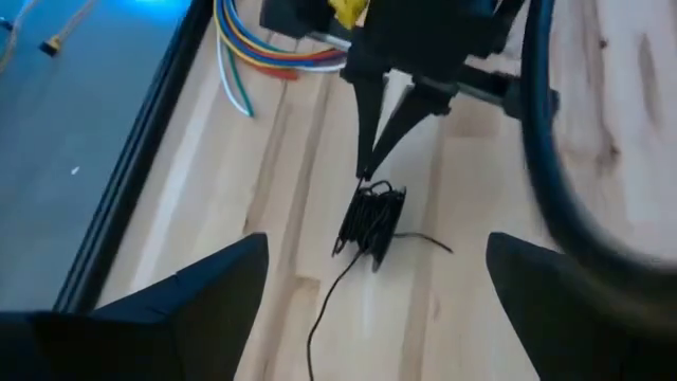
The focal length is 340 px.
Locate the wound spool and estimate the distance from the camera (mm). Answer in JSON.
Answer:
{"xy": [369, 220], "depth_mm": 260}

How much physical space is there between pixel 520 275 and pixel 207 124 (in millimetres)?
375

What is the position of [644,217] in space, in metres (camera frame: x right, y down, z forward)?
(0.216, 0.017, 0.241)

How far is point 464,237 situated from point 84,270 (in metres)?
0.359

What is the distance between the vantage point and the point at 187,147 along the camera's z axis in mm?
385

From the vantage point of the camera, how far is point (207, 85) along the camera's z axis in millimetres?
415

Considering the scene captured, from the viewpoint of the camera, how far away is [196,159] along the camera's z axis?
376 mm

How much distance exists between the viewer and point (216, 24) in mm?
434

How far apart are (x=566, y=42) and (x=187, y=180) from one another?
393 millimetres

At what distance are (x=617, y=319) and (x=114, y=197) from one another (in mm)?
419

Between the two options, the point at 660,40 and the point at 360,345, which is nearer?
the point at 360,345

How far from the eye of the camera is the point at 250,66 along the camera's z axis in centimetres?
40.7

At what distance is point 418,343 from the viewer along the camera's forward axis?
0.819 ft

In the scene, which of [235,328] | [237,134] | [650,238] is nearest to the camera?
[235,328]

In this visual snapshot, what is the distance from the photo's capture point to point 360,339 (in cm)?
26.1

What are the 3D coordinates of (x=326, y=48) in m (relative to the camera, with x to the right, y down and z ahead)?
(-0.017, -0.163, 0.383)

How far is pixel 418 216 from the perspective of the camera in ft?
0.936

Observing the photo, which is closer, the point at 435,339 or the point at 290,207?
the point at 435,339
